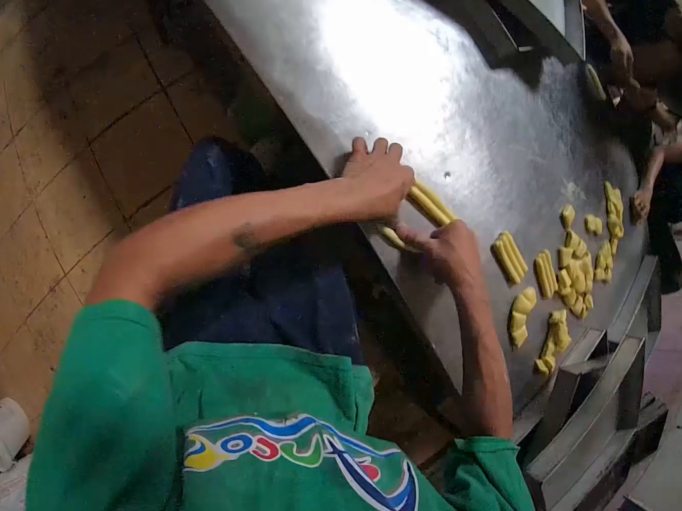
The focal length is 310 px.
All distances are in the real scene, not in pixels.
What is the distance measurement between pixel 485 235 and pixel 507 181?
113 millimetres

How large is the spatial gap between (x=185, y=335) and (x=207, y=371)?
0.062 meters

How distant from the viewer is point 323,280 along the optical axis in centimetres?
44.1

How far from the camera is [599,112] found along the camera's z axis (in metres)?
0.604

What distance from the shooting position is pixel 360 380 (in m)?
0.435

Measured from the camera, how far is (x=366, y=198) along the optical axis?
32.1 cm

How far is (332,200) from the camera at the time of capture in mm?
301

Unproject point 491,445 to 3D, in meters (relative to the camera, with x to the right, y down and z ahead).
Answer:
(0.170, 0.213, 0.274)

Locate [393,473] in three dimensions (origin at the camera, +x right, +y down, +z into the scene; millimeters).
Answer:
(55, 227, 265)

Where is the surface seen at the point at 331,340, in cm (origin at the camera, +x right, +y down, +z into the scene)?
(-1.4, 11.6, 42.0)

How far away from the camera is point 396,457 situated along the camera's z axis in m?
0.301

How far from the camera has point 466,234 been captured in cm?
38.8

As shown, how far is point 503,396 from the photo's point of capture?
0.336 meters

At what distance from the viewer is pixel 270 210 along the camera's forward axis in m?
0.266

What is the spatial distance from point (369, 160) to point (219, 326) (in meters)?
0.286
